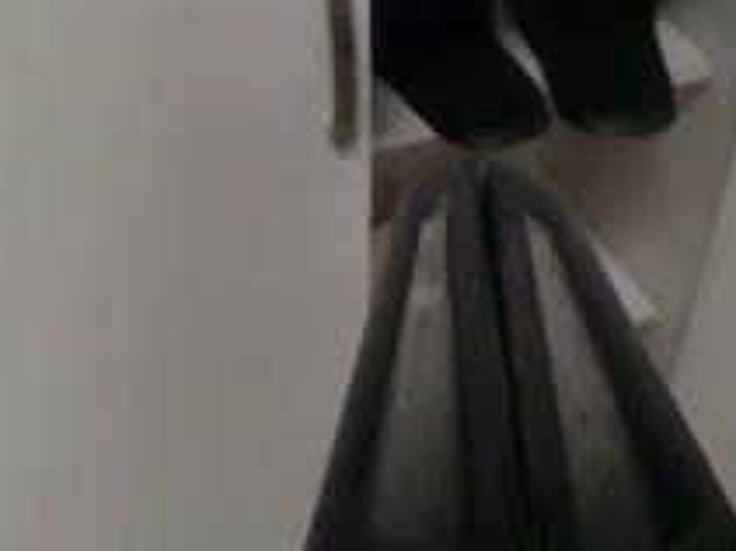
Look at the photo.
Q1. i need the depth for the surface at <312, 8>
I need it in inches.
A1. 17.2

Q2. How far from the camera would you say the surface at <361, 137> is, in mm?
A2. 489

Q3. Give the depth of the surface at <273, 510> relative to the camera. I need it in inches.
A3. 25.2

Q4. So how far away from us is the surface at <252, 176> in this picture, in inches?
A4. 18.8

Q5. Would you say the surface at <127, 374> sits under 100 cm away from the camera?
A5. yes

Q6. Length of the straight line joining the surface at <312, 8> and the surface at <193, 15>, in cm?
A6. 4.7

